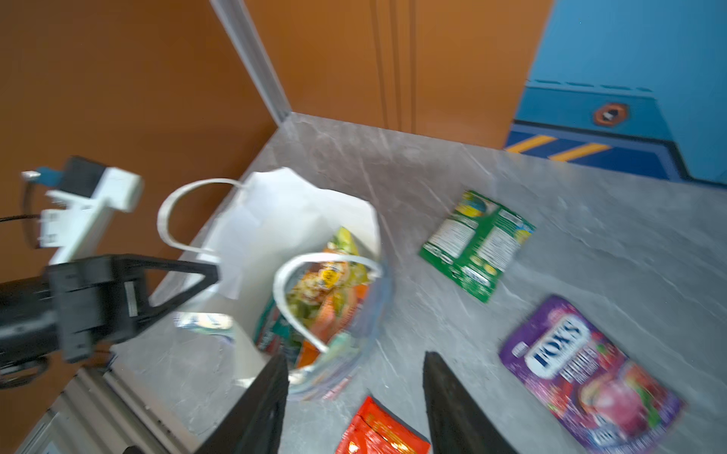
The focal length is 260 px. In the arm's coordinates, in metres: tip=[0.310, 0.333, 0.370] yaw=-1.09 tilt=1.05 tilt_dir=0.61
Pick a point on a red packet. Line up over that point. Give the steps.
Red packet: pixel (378, 432)
Where the gripper would land: (406, 386)
Error right in the picture ≈ -0.045 m
Error up in the picture ≈ -0.051 m
Picture right, in the arm's axes = (cos(yaw), sin(yaw)) = (cos(-1.09), sin(-1.09)) = (0.462, -0.887)
Picture up, in the arm's axes = (-sin(yaw), cos(yaw)) = (0.887, 0.462)
Move = error right * picture right + error up * picture up = -0.045 * (0.462, -0.887) + (-0.051) * (0.887, 0.462) = (-0.066, 0.016) m
Goal = tip + move = (0.310, 0.333) + (-0.066, 0.016) = (0.244, 0.349) m
Length of the move = sqrt((-0.066)^2 + 0.016^2) = 0.068 m
Lined up before moving (within 0.02 m)? 0.068 >= 0.02, so no
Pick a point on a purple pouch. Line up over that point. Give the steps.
Purple pouch: pixel (590, 377)
Where the gripper would land: (406, 386)
Error right in the picture ≈ 0.236 m
Error up in the picture ≈ 0.005 m
Picture right, in the arm's axes = (cos(yaw), sin(yaw)) = (cos(-1.09), sin(-1.09)) = (0.462, -0.887)
Picture up, in the arm's axes = (-sin(yaw), cos(yaw)) = (0.887, 0.462)
Move = error right * picture right + error up * picture up = 0.236 * (0.462, -0.887) + 0.005 * (0.887, 0.462) = (0.113, -0.207) m
Goal = tip + move = (0.310, 0.333) + (0.113, -0.207) = (0.423, 0.126) m
Length of the move = sqrt(0.113^2 + (-0.207)^2) = 0.236 m
Lined up before moving (within 0.02 m)? 0.236 >= 0.02, so no
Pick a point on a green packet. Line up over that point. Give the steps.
Green packet: pixel (478, 243)
Where the gripper would land: (406, 386)
Error right in the picture ≈ 0.147 m
Error up in the picture ≈ 0.194 m
Picture right, in the arm's axes = (cos(yaw), sin(yaw)) = (cos(-1.09), sin(-1.09)) = (0.462, -0.887)
Picture up, in the arm's axes = (-sin(yaw), cos(yaw)) = (0.887, 0.462)
Move = error right * picture right + error up * picture up = 0.147 * (0.462, -0.887) + 0.194 * (0.887, 0.462) = (0.240, -0.041) m
Goal = tip + move = (0.310, 0.333) + (0.240, -0.041) = (0.550, 0.292) m
Length of the move = sqrt(0.240^2 + (-0.041)^2) = 0.243 m
Lined up before moving (within 0.02 m)? 0.243 >= 0.02, so no
